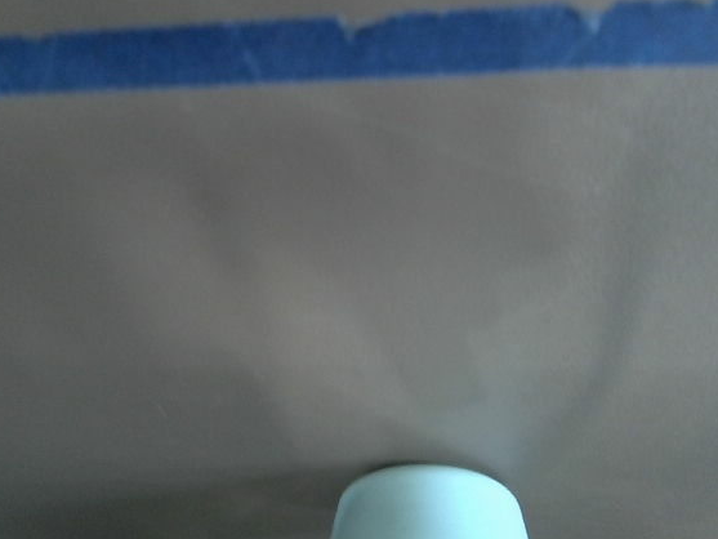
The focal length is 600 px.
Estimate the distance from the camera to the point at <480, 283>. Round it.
About 12 cm.
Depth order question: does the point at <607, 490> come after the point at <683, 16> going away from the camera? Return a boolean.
True
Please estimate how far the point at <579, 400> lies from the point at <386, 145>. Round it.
About 9 cm.
